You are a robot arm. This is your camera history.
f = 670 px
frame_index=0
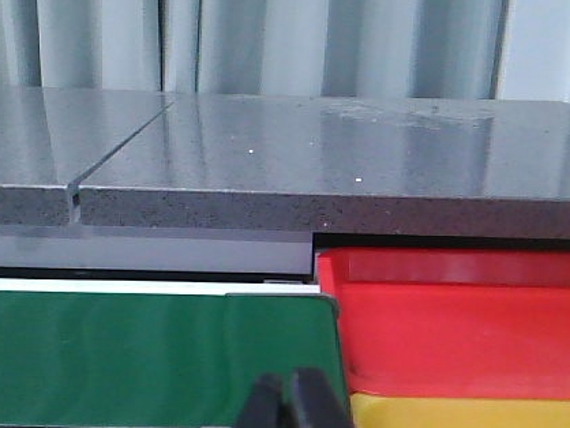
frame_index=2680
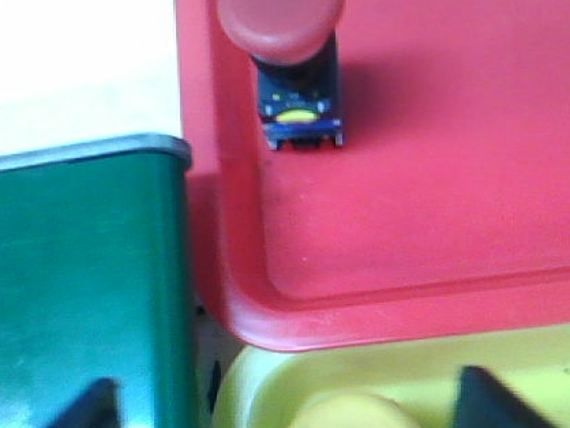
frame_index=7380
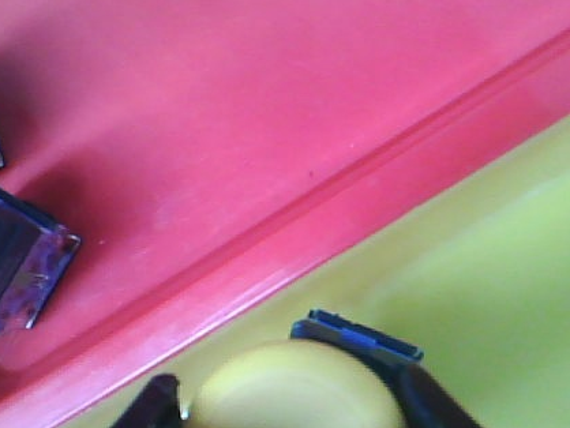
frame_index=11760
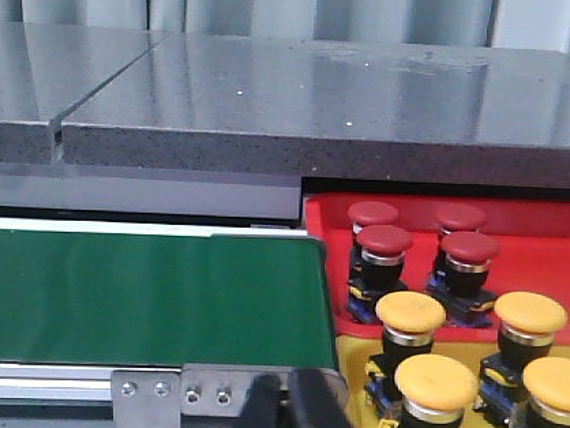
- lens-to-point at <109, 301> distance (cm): 37.2
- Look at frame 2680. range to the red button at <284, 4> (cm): 20.5
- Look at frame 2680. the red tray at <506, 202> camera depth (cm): 25.7
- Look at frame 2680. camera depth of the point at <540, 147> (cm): 26.2
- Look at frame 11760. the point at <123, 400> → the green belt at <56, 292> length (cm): 8.8
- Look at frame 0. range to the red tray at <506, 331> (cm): 56.0
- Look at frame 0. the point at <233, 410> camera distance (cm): 34.0
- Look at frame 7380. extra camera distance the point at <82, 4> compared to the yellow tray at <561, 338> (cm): 4.0
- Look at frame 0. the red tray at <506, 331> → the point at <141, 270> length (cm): 34.6
